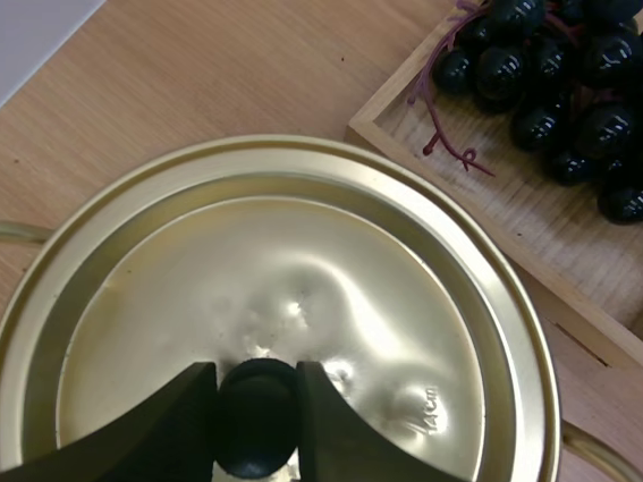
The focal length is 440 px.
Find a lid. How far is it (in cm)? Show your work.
Pixel: (292, 250)
Opposite edges: (19, 289), (548, 356)
Size in the image = sqrt((548 - 19)^2 + (356 - 289)^2) = 533 px
Physical size ≈ 16.2 cm
Depth = focal length * physical size / size in the image = 440 * 16.2 / 533 = 13.4 cm
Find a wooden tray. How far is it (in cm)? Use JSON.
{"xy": [586, 269], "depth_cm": 19.7}
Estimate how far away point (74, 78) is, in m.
0.224
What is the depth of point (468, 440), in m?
0.132
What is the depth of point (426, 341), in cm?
13.5
